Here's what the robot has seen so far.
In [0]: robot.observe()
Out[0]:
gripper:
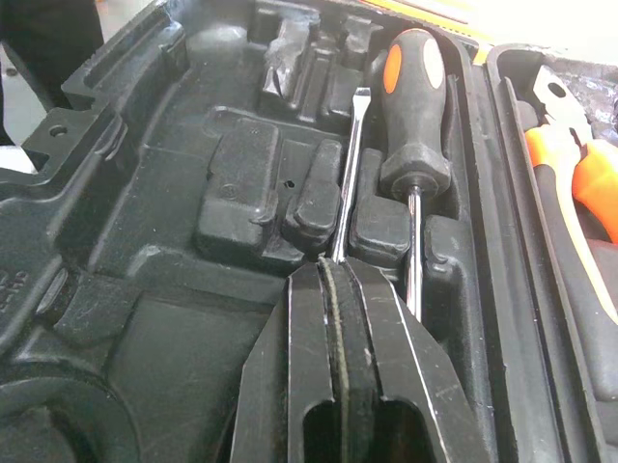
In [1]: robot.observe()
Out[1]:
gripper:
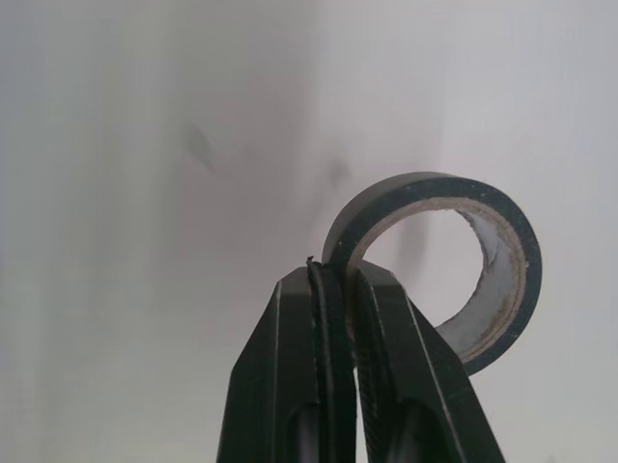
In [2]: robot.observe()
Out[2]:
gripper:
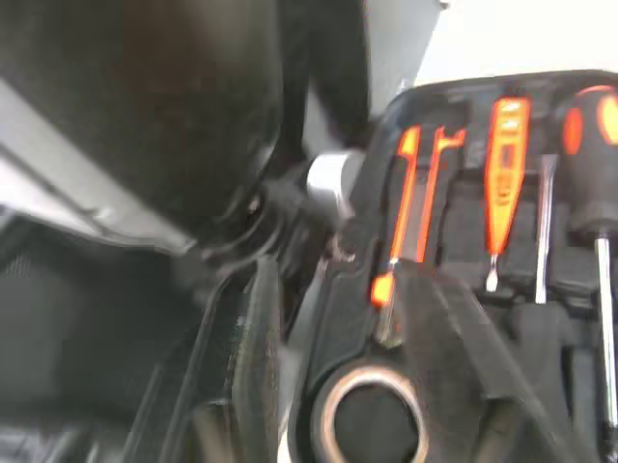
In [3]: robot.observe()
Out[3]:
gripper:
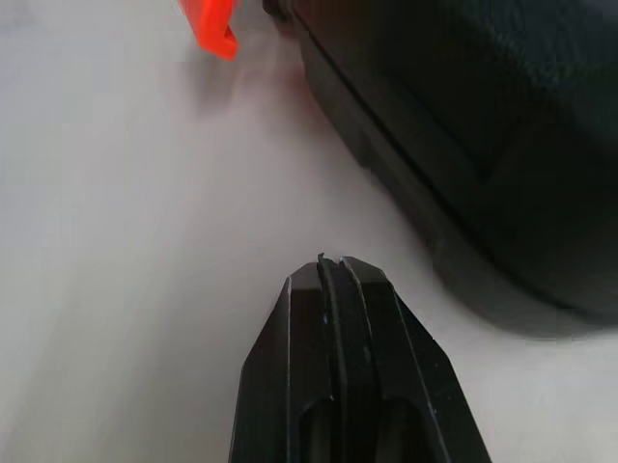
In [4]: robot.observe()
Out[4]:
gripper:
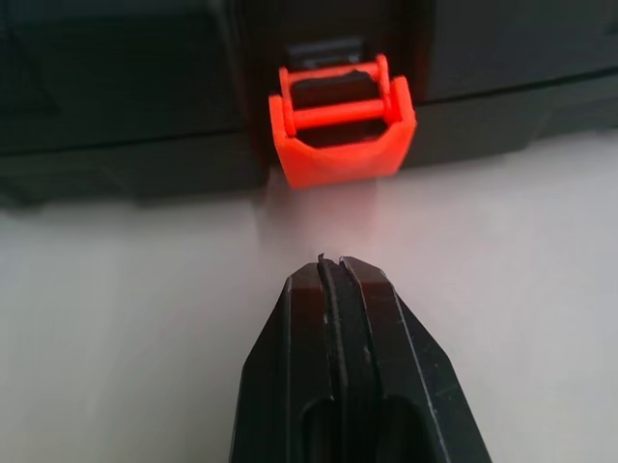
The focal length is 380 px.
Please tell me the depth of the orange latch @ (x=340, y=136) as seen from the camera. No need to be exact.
82mm or so.
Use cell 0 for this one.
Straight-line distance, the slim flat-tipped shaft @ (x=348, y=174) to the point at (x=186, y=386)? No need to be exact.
Looks like 81mm.
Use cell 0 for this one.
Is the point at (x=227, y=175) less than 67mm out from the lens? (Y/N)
N.
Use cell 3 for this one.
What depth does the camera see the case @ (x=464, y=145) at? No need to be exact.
It's roughly 65mm from the lens.
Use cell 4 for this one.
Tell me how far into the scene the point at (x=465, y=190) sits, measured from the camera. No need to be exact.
The camera is 109mm from the point at (x=465, y=190).
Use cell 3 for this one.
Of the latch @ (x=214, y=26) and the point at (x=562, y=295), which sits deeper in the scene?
The latch @ (x=214, y=26) sits farther back.
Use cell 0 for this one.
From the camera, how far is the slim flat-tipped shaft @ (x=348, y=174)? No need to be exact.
Looks like 128mm.
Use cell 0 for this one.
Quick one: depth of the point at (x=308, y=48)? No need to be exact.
Close to 177mm.
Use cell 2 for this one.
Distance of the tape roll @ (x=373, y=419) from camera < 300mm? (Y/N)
Y.
